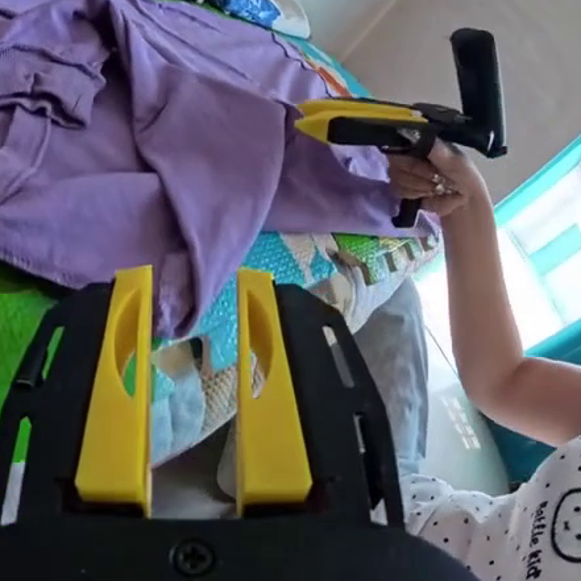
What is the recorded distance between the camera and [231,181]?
27.6cm

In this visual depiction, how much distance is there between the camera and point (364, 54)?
5.689 ft

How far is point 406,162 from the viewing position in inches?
12.82

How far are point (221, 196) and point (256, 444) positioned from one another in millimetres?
222

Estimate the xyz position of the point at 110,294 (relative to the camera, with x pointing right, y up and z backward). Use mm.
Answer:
(-50, -2, -96)

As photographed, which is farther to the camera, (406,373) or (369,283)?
(406,373)

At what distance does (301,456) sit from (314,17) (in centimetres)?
179.6

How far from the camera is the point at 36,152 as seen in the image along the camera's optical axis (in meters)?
0.197

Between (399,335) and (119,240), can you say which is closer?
(119,240)

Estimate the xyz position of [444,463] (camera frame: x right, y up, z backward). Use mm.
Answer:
(730, -775, -1562)

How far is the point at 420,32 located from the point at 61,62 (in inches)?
76.01

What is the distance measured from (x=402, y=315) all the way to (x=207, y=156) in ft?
1.572

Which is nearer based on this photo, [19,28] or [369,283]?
[19,28]

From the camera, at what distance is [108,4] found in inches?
10.57

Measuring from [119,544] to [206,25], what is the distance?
711 mm

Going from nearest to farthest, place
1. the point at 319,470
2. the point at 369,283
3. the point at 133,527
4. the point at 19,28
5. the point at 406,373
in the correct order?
the point at 133,527
the point at 319,470
the point at 19,28
the point at 369,283
the point at 406,373

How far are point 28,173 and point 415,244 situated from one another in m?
0.519

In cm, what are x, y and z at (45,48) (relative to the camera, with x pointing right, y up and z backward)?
(-19.4, 20.3, -21.8)

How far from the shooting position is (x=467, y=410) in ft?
6.329

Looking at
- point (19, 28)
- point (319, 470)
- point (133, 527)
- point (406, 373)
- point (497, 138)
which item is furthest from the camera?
point (406, 373)

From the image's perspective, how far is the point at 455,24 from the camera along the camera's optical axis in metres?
1.473

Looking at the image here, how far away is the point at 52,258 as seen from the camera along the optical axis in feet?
0.563

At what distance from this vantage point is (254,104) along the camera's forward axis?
301 millimetres
